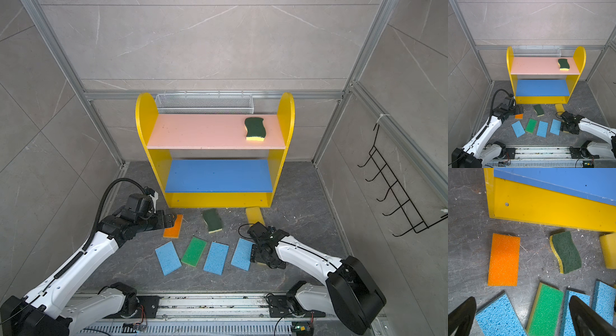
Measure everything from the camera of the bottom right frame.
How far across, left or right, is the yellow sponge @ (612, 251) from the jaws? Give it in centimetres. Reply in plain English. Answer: The TCP must translate sideways to align with the yellow sponge @ (612, 251), by 30.6 cm right.
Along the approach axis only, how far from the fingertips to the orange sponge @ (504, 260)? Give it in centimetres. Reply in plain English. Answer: The gripper's remaining advance to be level with the orange sponge @ (504, 260) is 13.2 cm.
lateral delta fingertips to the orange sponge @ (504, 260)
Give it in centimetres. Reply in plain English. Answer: The TCP must translate sideways to align with the orange sponge @ (504, 260), by 4.5 cm left.
